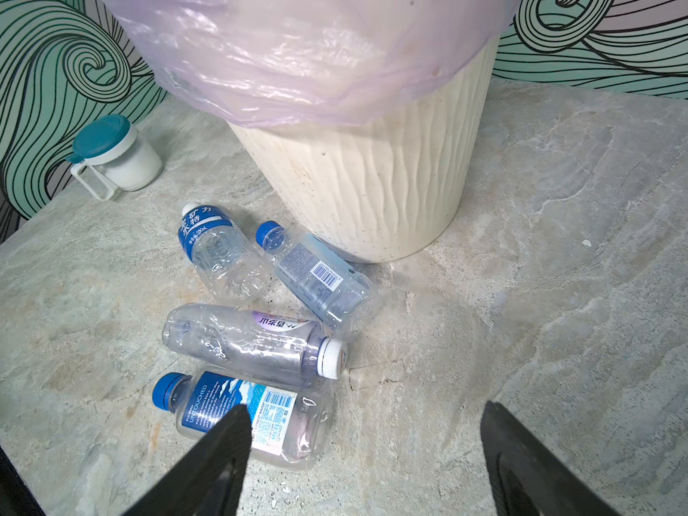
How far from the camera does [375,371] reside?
0.281 m

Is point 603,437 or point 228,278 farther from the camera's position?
point 228,278

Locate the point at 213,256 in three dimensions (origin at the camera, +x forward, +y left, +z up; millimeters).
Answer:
(320, 137, 2)

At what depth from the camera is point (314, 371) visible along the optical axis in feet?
0.839

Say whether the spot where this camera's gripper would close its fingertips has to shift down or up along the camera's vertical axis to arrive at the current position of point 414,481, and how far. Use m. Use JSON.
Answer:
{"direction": "down", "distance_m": 0.120}

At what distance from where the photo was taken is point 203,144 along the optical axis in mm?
535

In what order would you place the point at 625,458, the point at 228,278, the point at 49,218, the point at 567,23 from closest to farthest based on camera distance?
the point at 625,458
the point at 228,278
the point at 567,23
the point at 49,218

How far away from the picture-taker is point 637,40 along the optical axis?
1.149ft

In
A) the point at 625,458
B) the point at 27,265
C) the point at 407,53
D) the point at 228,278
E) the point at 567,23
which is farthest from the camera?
the point at 27,265

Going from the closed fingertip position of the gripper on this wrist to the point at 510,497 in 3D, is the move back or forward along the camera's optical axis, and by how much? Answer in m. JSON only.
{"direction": "back", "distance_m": 0.018}

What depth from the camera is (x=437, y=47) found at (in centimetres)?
14.3

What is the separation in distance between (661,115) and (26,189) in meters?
1.003

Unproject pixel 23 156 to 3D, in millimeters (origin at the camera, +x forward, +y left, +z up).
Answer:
(551, 559, 167)

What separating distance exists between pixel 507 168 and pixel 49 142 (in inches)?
30.82

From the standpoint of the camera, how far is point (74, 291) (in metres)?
0.431

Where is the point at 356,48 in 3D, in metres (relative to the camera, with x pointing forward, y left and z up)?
(0.123, -0.006, 0.084)

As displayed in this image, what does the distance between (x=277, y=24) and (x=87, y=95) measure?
0.696 metres

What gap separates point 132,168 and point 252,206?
0.704ft

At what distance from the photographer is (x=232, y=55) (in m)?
0.126

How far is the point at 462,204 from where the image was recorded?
34.6 cm

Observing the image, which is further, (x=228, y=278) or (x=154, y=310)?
(x=154, y=310)

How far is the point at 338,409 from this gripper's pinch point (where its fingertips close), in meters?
0.198

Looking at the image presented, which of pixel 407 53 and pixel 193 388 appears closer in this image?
pixel 407 53

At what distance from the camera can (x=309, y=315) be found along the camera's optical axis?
1.075 feet

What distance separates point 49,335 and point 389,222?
0.458 meters

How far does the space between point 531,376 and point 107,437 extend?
1.368ft

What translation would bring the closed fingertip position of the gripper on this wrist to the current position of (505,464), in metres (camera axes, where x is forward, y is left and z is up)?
(-0.019, -0.038, -0.003)
